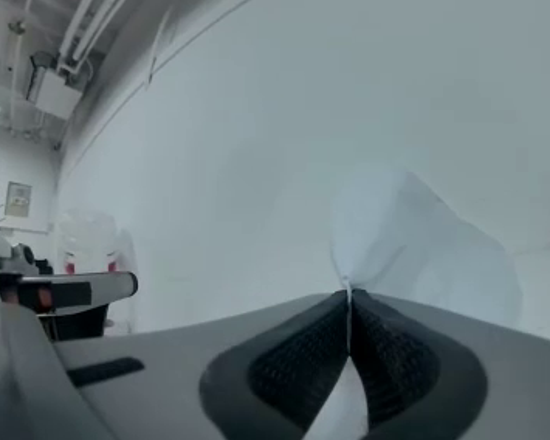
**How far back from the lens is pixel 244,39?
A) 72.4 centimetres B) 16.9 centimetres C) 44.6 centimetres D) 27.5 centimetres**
A

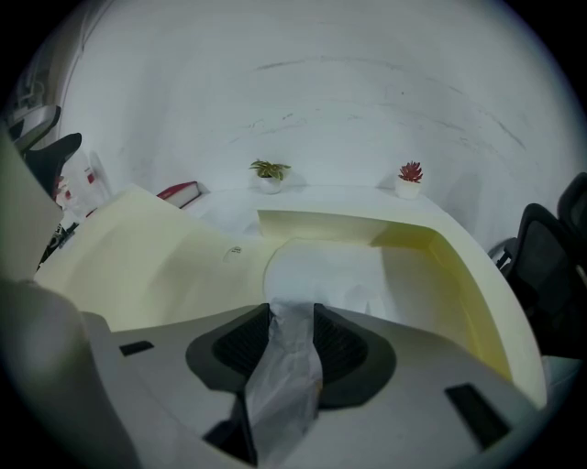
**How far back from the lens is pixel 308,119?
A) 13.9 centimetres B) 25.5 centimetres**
B

